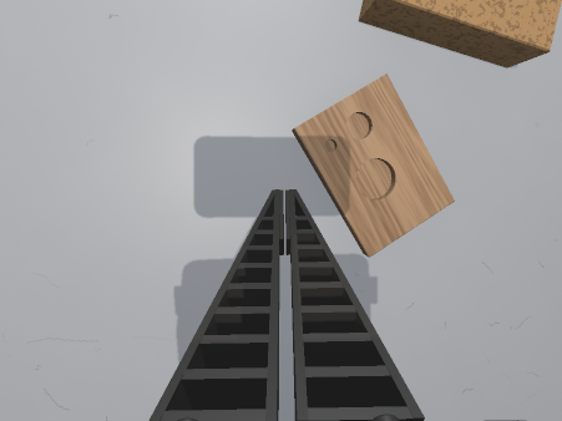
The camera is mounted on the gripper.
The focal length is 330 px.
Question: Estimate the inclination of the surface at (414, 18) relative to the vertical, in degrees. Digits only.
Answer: 0

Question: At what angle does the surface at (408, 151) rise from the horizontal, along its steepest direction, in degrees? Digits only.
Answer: 0

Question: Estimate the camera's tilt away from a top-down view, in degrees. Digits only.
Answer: 10

